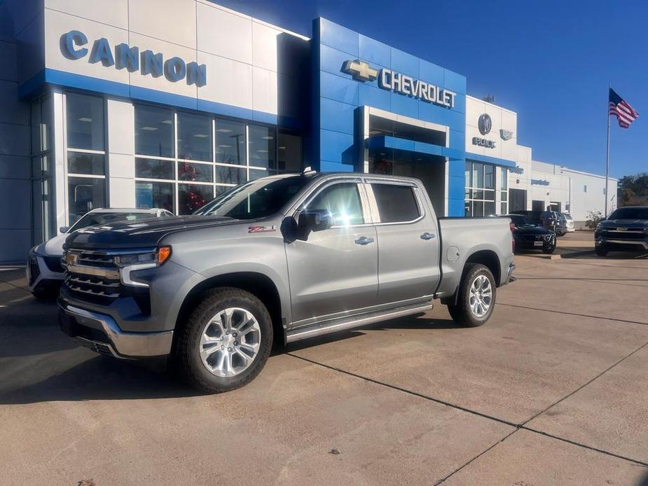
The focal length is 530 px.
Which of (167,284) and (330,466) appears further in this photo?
(167,284)

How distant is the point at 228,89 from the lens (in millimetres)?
16094

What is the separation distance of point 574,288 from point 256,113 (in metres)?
10.9

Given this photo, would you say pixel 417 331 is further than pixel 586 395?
Yes

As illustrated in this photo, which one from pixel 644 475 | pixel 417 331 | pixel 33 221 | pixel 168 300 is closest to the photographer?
pixel 644 475

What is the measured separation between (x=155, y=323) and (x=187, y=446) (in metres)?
0.97

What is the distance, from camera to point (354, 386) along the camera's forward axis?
4.60 m

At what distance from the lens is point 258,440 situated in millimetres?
3592

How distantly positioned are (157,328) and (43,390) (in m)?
1.46

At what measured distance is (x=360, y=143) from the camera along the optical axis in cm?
1922

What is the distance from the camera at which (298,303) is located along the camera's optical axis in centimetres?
481

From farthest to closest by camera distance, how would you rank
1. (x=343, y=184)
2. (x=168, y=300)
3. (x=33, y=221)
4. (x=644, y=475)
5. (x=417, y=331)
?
(x=33, y=221)
(x=417, y=331)
(x=343, y=184)
(x=168, y=300)
(x=644, y=475)

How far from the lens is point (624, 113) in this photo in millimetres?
28359

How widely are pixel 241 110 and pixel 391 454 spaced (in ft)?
47.6

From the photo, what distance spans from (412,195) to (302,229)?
2.05 metres

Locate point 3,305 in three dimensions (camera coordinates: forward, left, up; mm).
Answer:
(8648, 5261, -1030)

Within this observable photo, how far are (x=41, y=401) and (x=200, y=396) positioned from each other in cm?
130

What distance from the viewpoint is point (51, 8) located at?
1270 cm

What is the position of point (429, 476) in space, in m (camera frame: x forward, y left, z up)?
(3.12, -0.63, -1.38)

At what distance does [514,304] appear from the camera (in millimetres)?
8766

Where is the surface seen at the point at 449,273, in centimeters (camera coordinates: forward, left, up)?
(636, -152, -37)

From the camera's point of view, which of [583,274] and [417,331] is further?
[583,274]

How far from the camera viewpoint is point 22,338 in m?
6.45
